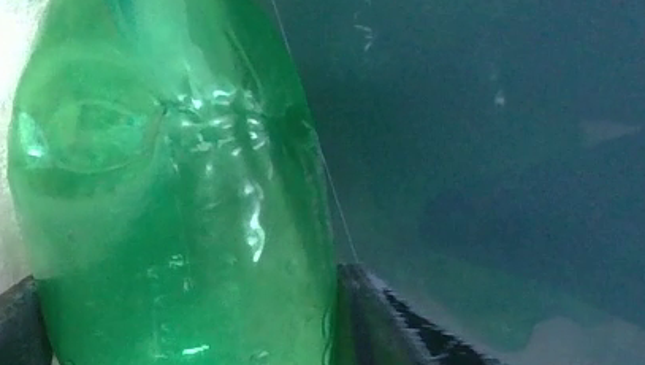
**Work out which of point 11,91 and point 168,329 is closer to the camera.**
Point 168,329.

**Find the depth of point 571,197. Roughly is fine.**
Roughly 12 centimetres.

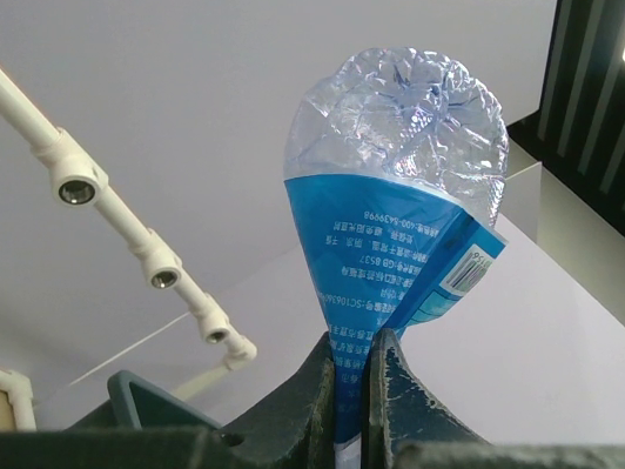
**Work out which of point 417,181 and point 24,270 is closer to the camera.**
Point 417,181.

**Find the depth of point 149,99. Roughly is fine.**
Roughly 72 centimetres.

